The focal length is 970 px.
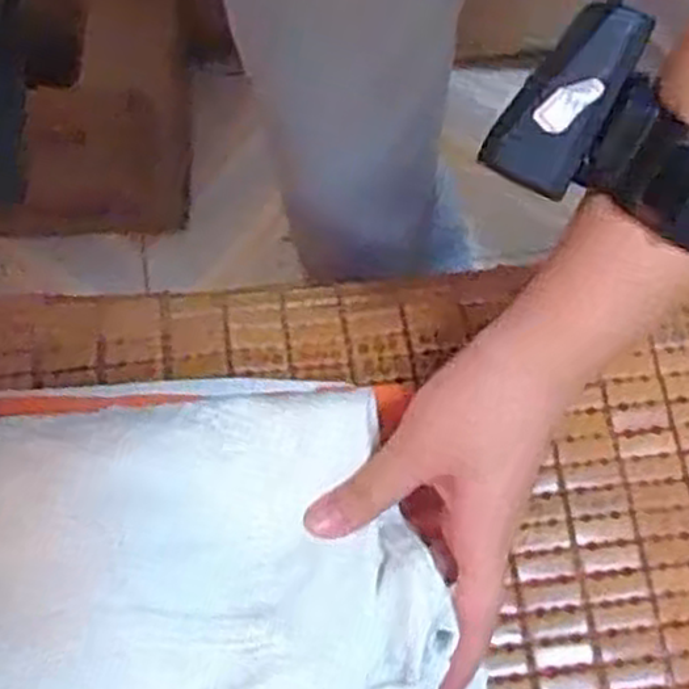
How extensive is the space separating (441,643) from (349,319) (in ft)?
0.69

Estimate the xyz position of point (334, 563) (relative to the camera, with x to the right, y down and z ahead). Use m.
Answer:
(-0.004, 0.086, 0.379)

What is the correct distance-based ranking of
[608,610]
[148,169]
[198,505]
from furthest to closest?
[148,169] > [608,610] > [198,505]

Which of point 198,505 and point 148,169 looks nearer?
point 198,505

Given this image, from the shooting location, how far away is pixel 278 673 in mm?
346

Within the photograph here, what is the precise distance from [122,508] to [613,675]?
0.25m

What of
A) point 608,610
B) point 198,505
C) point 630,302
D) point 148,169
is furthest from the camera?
point 148,169

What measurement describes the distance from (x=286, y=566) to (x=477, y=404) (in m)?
0.10

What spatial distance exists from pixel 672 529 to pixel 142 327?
296 millimetres

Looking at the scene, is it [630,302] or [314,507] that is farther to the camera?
[314,507]

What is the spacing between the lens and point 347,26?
51.9 cm

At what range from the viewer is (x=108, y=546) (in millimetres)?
376

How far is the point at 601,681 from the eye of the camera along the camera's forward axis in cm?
46.0

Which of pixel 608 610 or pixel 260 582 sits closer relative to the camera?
pixel 260 582

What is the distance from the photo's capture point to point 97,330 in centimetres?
52.5

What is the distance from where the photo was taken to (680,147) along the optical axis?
1.079ft

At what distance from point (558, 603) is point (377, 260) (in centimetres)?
31.9

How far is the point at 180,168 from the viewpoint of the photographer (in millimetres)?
1158

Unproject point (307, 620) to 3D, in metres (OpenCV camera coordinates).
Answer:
(-0.014, 0.103, 0.360)

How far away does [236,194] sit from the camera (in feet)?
3.83

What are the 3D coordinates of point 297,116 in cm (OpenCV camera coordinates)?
(-2.7, -12.8, 54.9)

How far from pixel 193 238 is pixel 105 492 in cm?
79.0

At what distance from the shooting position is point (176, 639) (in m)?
0.36
